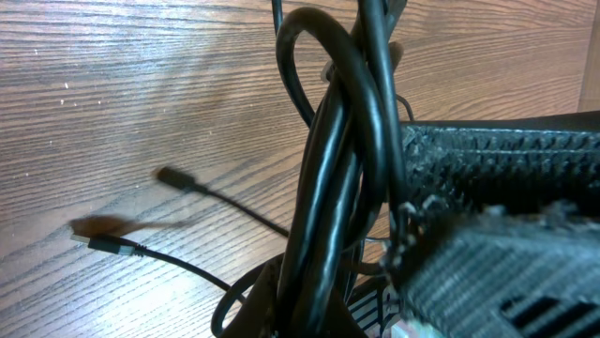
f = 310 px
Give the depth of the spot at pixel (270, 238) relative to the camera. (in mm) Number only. 306
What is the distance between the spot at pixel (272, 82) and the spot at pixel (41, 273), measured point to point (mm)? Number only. 223
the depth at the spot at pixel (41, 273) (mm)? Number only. 209
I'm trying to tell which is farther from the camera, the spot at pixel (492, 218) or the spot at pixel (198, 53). spot at pixel (198, 53)
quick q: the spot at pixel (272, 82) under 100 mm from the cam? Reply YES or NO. NO
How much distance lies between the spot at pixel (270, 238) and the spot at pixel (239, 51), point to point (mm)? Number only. 176
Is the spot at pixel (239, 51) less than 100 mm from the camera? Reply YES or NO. NO
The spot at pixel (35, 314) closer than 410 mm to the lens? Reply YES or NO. YES
